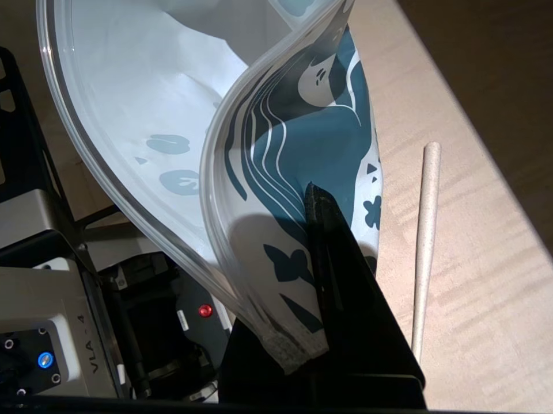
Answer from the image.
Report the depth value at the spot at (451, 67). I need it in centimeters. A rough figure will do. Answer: about 27 centimeters
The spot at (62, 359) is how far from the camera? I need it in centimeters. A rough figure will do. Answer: about 36 centimeters
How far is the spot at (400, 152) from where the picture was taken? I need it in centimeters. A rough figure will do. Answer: about 26 centimeters
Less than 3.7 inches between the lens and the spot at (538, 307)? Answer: nope
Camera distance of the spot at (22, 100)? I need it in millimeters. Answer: about 460 millimeters
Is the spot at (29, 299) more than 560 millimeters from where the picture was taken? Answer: nope
